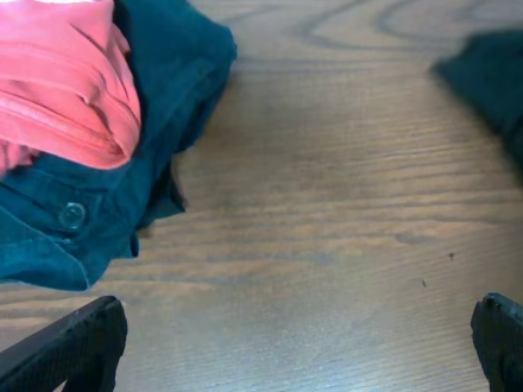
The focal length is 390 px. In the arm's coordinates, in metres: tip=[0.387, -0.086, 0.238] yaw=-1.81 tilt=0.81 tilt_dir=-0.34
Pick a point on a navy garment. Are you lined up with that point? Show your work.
Navy garment: pixel (41, 233)
Where the gripper would land if lowered vertically: (268, 318)
Error right in the image ≈ -0.144 m
Error up in the image ≈ 0.047 m
Image right, in the arm's axes = (cos(yaw), sin(yaw)) = (cos(-1.81), sin(-1.81)) = (-0.237, -0.972)
Image up, in the arm's axes = (-sin(yaw), cos(yaw)) = (0.972, -0.237)
Move = error right × image right + error up × image up = -0.144 × (-0.237, -0.972) + 0.047 × (0.972, -0.237) = (0.080, 0.129) m
New position = tip + move = (0.387, -0.086) + (0.080, 0.129) = (0.467, 0.043) m
Distance to move = √(0.080² + 0.129²) = 0.152 m
Lined up (within 0.02 m)? 0.152 ≥ 0.02, so no
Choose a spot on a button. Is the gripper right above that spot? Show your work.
Button: pixel (73, 215)
Where the gripper would land if lowered vertically: (268, 318)
Error right in the image ≈ -0.130 m
Error up in the image ≈ 0.060 m
Image right, in the arm's axes = (cos(yaw), sin(yaw)) = (cos(-1.81), sin(-1.81)) = (-0.237, -0.972)
Image up, in the arm's axes = (-sin(yaw), cos(yaw)) = (0.972, -0.237)
Move = error right × image right + error up × image up = -0.130 × (-0.237, -0.972) + 0.060 × (0.972, -0.237) = (0.089, 0.112) m
New position = tip + move = (0.387, -0.086) + (0.089, 0.112) = (0.476, 0.026) m
Distance to move = √(0.089² + 0.112²) = 0.143 m
Lined up (within 0.02 m)? 0.143 ≥ 0.02, so no
